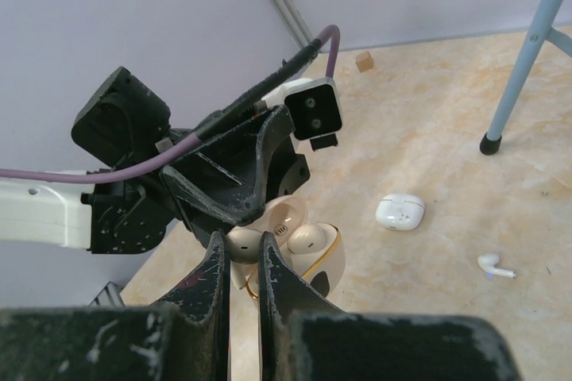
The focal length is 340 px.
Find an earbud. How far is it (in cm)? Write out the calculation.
Location: (306, 242)
Edge pixels: (288, 239), (326, 239)
Apparent size = 326 - 288 = 38 px
Real size ≈ 1.7 cm
Distance from the camera = focal length × real size / apparent size = 340 × 1.7 / 38 = 15.2 cm
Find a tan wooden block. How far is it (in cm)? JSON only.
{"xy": [364, 59], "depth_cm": 65.7}
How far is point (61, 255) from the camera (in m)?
0.680
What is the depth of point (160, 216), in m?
0.315
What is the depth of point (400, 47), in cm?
64.4
